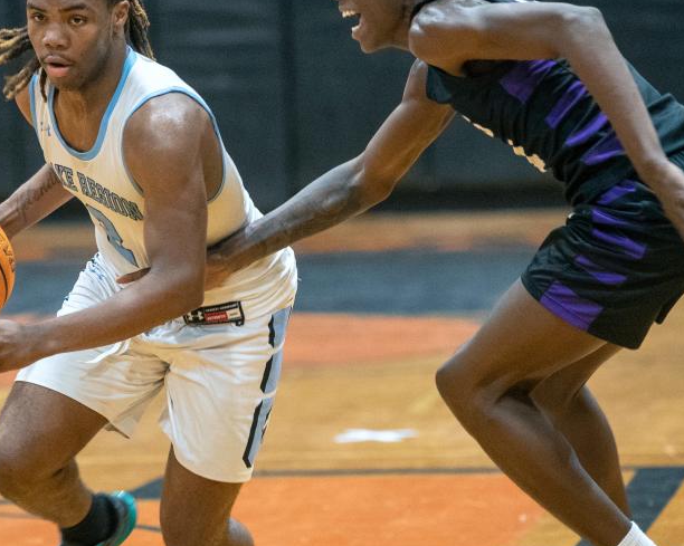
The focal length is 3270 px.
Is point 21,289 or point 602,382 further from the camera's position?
point 21,289

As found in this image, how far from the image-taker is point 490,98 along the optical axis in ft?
24.1

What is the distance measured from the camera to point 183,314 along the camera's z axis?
728 centimetres

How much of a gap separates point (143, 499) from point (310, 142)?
1666 cm

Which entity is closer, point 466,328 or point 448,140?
point 466,328

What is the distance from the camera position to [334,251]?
2530cm

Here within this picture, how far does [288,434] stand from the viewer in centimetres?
1334

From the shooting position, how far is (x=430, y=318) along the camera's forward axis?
1857 cm

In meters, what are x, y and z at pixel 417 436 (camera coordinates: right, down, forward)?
(0.30, 0.65, 13.09)

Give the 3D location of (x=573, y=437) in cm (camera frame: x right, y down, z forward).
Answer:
(56, 40, 790)

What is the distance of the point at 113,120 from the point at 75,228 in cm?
2103

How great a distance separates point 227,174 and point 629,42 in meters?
19.7

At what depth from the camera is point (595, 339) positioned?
7.22 m

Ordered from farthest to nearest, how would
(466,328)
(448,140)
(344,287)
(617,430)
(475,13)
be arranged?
1. (448,140)
2. (344,287)
3. (466,328)
4. (617,430)
5. (475,13)

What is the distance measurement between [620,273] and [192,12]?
2087cm

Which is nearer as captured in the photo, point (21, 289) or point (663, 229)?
point (663, 229)

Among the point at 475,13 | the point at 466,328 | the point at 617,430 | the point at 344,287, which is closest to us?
the point at 475,13

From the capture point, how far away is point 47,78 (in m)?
7.85

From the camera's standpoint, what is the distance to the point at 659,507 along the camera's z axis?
1064 cm

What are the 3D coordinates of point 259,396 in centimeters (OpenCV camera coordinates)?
(-20, 30, 799)

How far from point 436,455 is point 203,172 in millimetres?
4928

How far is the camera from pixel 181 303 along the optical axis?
7.18m

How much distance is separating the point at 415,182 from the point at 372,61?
1.12m
